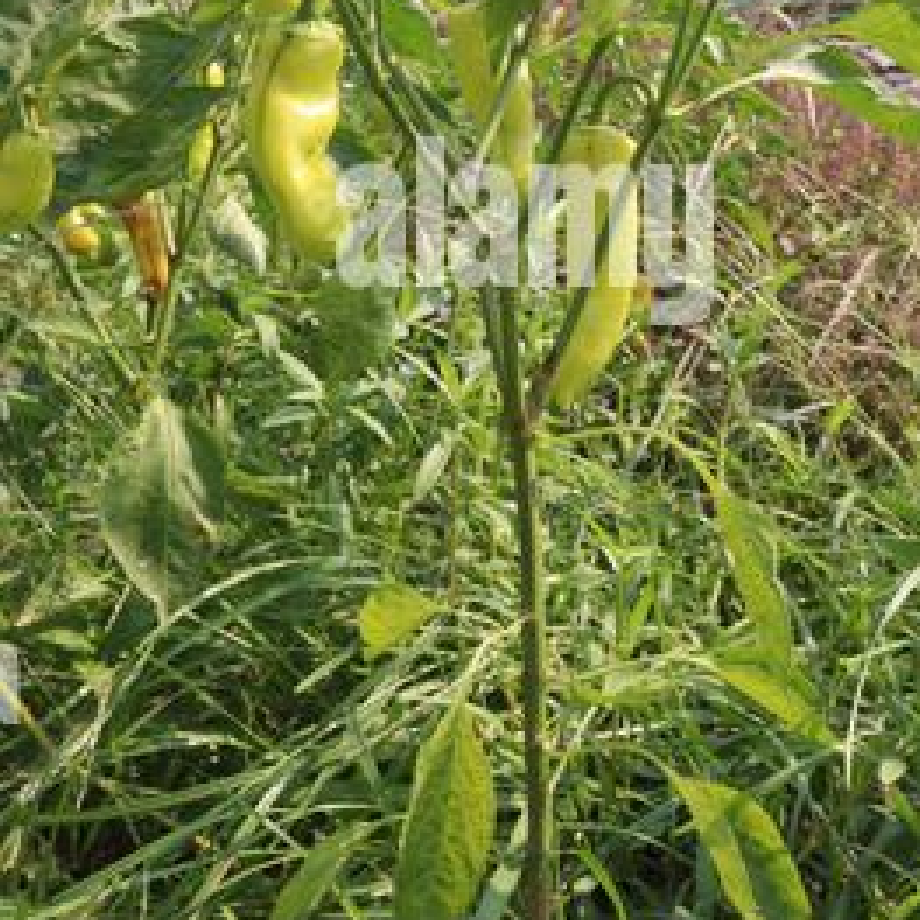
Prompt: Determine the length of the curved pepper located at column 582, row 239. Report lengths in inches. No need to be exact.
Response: That's around 4 inches.

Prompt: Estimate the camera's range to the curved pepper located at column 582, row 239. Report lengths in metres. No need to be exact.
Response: Roughly 1.03 metres from the viewpoint.

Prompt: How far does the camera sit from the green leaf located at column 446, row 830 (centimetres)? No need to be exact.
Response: 100 centimetres or so.

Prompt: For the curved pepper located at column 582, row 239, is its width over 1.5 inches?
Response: No

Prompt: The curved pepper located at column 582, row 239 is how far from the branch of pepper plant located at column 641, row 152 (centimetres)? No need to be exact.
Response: 5 centimetres or so.

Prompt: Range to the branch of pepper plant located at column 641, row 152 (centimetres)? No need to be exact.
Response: Looks like 100 centimetres.

